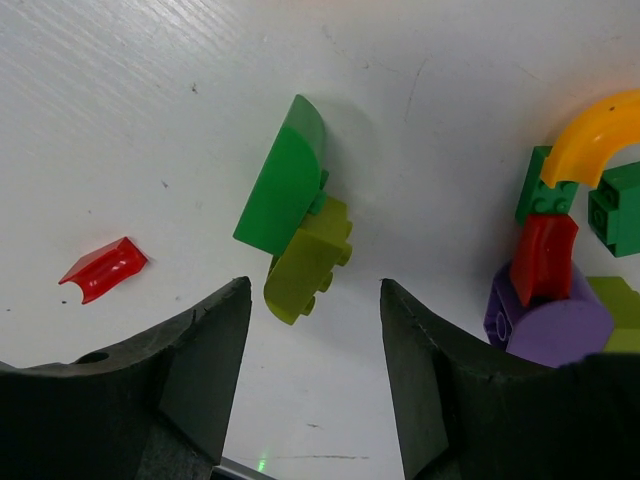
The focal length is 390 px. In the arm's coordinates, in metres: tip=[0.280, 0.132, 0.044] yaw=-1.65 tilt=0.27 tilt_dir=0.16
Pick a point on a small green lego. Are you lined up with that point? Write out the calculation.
Small green lego: pixel (538, 199)
Going straight down, the gripper lands at: (314, 285)
Error right in the picture ≈ 0.083 m
Error up in the picture ≈ 0.028 m
Picture right, in the arm's axes = (cos(yaw), sin(yaw)) = (cos(-1.65), sin(-1.65)) = (-0.079, -0.997)
Picture up, in the arm's axes = (-sin(yaw), cos(yaw)) = (0.997, -0.079)
Move = error right × picture right + error up × picture up = 0.083 × (-0.079, -0.997) + 0.028 × (0.997, -0.079) = (0.021, -0.085) m
New position = tip + move = (0.280, 0.132) + (0.021, -0.085) = (0.301, 0.047) m
Length of the move = √(0.021² + (-0.085)²) = 0.088 m
Lined up (within 0.02 m)? 0.088 ≥ 0.02, so no
